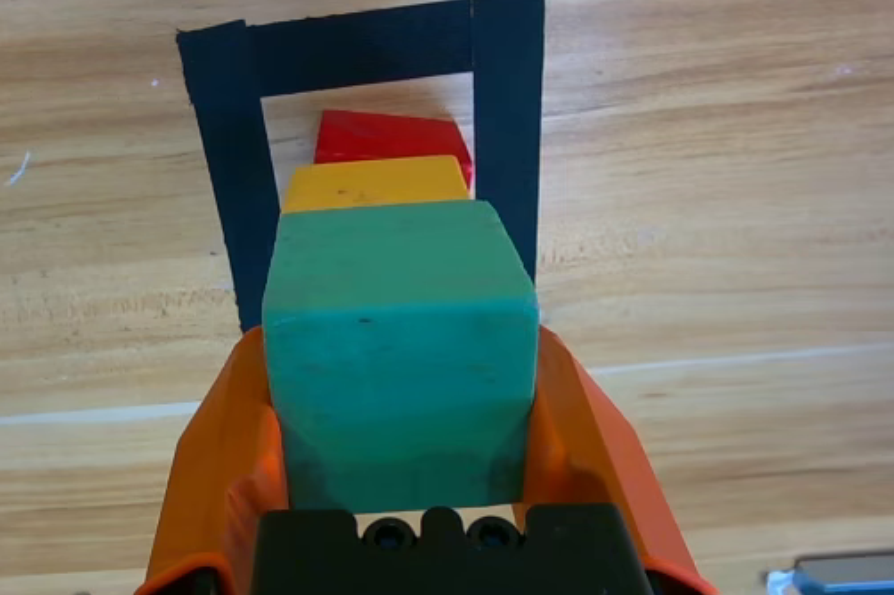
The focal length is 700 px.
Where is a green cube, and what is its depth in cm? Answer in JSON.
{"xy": [398, 358], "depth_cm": 10.8}
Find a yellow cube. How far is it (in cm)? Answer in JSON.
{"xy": [374, 184], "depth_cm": 15.7}
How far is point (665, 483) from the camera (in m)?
0.284
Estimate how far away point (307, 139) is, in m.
0.212
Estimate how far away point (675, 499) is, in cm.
28.9
